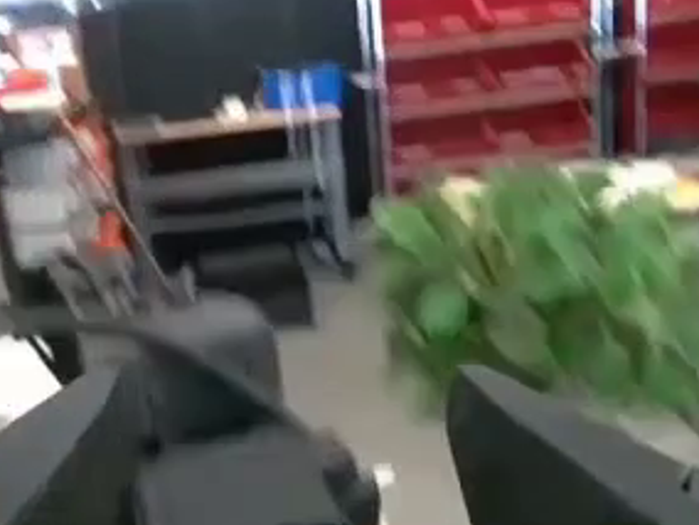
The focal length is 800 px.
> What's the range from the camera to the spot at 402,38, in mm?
4387 millimetres from the camera.
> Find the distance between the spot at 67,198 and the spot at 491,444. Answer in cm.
Straight line: 264.6 centimetres.
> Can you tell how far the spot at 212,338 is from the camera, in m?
Its depth is about 0.252 metres.
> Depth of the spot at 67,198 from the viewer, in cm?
It's about 255.1 centimetres away.
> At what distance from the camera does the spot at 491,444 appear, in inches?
3.8 inches or so.
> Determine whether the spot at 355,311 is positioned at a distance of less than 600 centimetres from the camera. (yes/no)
yes
